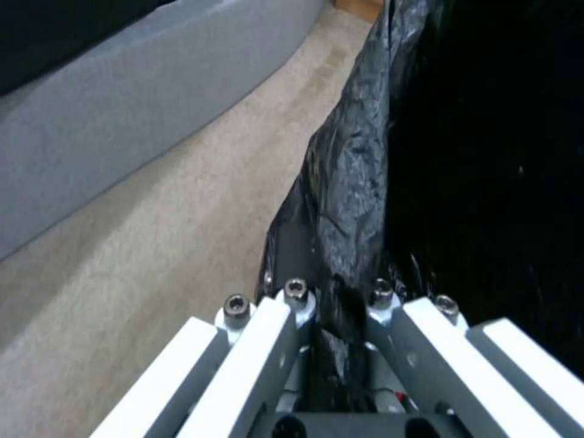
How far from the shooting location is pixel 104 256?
0.449m

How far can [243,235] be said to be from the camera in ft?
1.665

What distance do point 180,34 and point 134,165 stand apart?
188 millimetres

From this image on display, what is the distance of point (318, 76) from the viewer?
78.0 centimetres

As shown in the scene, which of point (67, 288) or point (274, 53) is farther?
point (274, 53)

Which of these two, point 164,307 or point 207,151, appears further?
point 207,151

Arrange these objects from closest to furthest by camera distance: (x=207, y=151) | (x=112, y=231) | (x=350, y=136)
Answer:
(x=350, y=136) < (x=112, y=231) < (x=207, y=151)

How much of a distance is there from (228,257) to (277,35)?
42.6cm

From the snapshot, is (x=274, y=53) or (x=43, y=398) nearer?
(x=43, y=398)

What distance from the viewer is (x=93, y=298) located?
0.416 metres

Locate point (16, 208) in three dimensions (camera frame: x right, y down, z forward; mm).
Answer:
(-373, -10, 397)

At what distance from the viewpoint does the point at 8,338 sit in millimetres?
375

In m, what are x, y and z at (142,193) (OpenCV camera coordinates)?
(-0.261, -0.033, 0.516)

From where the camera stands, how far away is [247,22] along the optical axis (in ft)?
1.937

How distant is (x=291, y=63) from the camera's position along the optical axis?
785 mm

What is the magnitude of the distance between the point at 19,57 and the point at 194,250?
0.891ft

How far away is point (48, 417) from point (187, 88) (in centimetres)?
41.1

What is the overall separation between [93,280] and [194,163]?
22.5cm

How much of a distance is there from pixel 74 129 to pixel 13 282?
0.182 metres

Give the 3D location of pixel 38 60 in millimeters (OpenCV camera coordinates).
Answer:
(-291, -136, 337)

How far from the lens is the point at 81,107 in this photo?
0.402m

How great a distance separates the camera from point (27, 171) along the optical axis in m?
0.386

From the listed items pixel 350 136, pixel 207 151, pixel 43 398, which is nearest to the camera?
pixel 350 136
